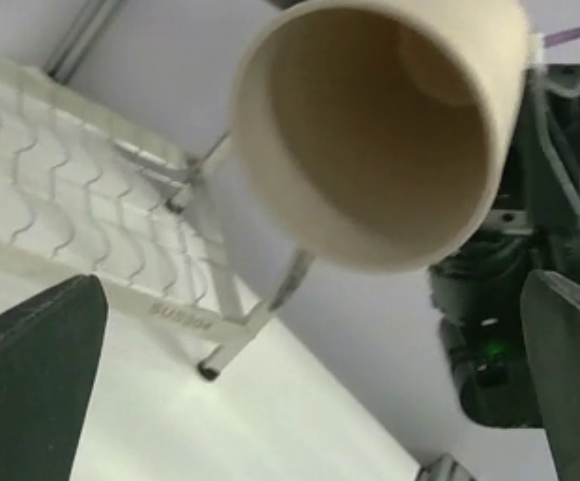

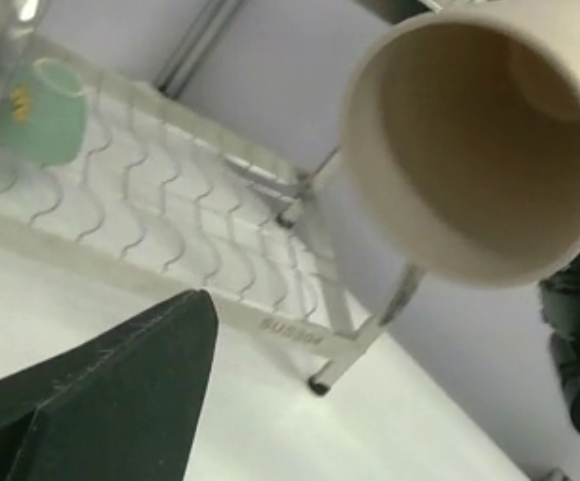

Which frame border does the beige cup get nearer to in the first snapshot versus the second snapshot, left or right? left
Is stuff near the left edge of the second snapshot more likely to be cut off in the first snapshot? yes
